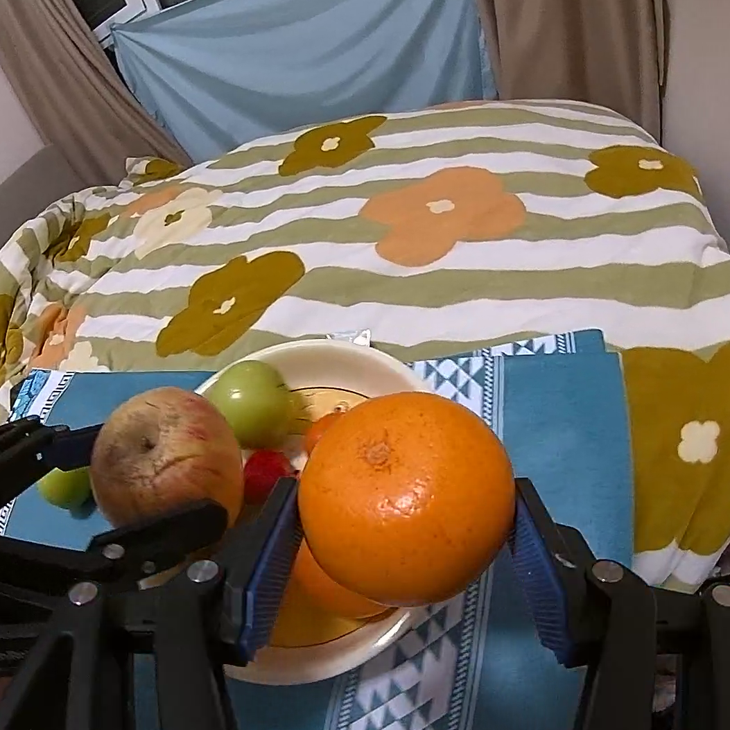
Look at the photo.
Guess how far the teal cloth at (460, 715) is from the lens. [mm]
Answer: The camera is 153 millimeters from the teal cloth at (460, 715).
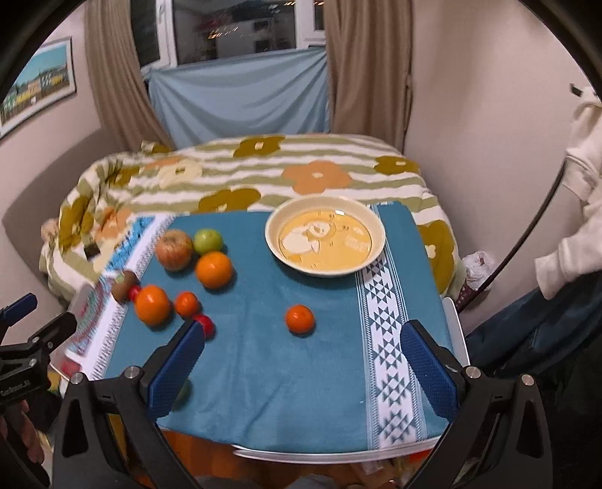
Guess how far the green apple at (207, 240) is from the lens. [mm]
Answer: The camera is 360 millimeters from the green apple at (207, 240).
